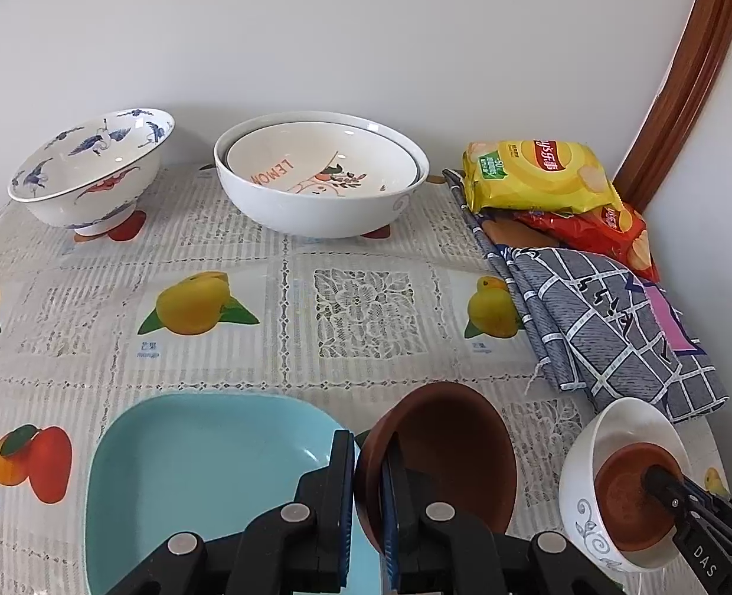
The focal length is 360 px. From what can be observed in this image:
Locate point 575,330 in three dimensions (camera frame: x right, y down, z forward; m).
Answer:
(0.161, 0.021, 0.246)

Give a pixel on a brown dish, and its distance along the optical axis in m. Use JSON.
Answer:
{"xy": [447, 459], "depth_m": 0.129}

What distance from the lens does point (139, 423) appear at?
0.500 ft

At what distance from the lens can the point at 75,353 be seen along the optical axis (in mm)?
201

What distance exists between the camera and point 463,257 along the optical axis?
0.349 m

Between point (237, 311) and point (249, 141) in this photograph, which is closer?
point (237, 311)

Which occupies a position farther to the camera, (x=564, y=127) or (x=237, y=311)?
(x=564, y=127)

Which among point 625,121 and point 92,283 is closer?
point 92,283

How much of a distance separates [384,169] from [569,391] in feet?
0.914

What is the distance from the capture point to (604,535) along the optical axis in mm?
131

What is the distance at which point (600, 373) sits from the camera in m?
0.225

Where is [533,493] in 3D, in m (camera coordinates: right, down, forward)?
(0.115, 0.128, 0.200)

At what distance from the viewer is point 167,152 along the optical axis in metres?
0.377

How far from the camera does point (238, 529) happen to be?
15.1 centimetres

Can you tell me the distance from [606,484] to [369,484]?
180 millimetres

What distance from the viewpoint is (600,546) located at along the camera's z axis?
134 millimetres

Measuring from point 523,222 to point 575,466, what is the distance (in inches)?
11.96

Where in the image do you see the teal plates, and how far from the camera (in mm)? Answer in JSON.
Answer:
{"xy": [193, 489], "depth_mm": 157}

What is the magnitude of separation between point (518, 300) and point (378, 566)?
9.82 inches
